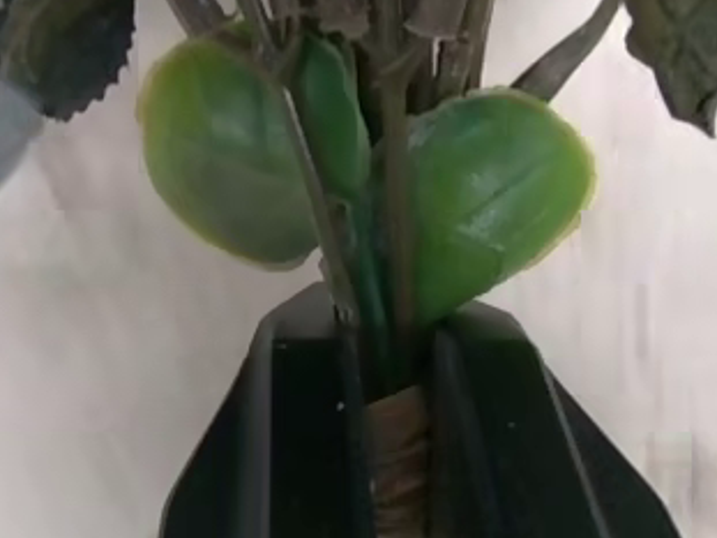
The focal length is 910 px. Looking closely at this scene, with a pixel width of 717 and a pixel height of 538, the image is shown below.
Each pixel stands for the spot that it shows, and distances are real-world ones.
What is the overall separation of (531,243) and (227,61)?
1.31 inches

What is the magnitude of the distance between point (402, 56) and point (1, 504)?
3.60 inches

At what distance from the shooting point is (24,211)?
0.136 metres

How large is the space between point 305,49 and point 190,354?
0.070 metres

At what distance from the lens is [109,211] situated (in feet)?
0.454

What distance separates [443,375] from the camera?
0.269ft

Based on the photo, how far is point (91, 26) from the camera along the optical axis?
91 millimetres

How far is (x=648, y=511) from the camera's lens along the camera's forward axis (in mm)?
71

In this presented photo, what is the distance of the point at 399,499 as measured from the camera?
0.085 metres

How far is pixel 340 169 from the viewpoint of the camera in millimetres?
82

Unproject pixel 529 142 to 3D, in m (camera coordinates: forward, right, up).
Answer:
(0.085, 0.016, 0.012)

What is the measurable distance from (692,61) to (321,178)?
0.163 feet

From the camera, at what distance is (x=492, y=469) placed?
0.229 feet

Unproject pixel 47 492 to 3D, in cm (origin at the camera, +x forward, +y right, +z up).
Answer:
(13.1, -4.6, -3.3)

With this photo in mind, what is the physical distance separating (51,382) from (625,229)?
0.096 metres

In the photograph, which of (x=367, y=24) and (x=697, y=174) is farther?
(x=697, y=174)

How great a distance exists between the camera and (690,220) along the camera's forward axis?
0.520ft

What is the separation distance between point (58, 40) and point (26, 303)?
5.7 centimetres

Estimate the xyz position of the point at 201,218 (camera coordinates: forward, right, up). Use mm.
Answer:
(89, -15, 5)

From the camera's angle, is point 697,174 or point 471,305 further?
point 697,174

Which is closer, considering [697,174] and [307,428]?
[307,428]
